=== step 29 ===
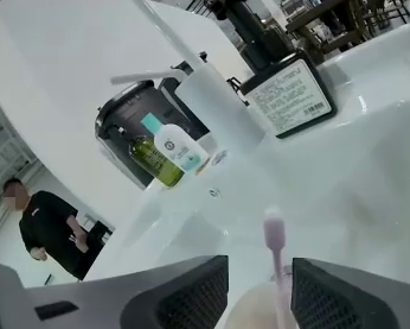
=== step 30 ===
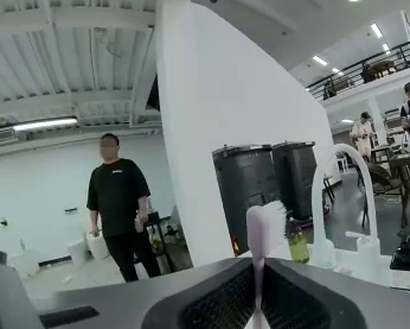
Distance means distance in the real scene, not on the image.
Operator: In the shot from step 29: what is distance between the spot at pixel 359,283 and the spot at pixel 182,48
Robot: That's roughly 24.5cm.
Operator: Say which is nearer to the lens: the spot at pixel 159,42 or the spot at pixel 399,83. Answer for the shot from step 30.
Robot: Looks like the spot at pixel 159,42.
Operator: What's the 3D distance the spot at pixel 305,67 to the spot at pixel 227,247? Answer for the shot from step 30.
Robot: roughly 628.2cm
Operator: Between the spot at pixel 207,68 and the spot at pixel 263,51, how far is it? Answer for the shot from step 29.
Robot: It comes to 7.5cm.
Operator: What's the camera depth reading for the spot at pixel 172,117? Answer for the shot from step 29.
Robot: Close to 144.0cm.
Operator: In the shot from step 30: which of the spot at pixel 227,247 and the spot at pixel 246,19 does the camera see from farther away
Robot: The spot at pixel 246,19, it's more distant.
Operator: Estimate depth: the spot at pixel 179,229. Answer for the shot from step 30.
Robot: I'd say 253.3cm.
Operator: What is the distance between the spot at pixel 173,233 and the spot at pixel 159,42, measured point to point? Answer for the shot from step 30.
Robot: Looks like 233.6cm.
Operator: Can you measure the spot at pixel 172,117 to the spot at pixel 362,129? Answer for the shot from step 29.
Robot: About 143.7cm, straight-line.
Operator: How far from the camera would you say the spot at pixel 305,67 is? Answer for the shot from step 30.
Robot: Its depth is about 496.0cm.
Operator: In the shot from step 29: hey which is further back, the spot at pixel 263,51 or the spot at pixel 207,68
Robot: The farther one is the spot at pixel 207,68.
